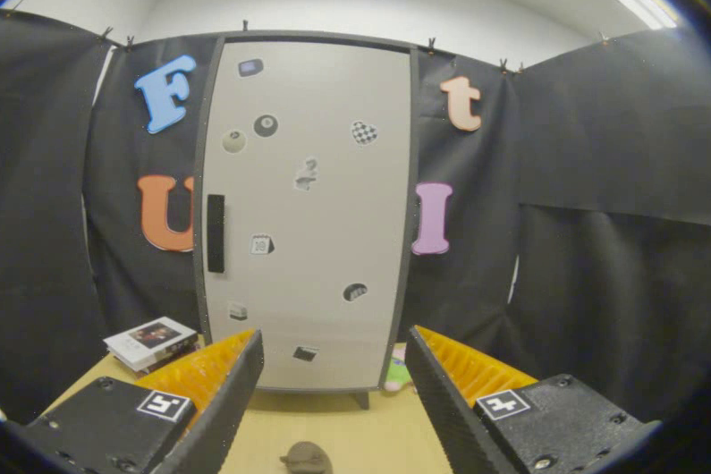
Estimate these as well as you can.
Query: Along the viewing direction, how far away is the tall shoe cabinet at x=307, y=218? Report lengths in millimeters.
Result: 458 millimeters
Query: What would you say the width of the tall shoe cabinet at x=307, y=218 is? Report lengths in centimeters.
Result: 36.1 centimeters
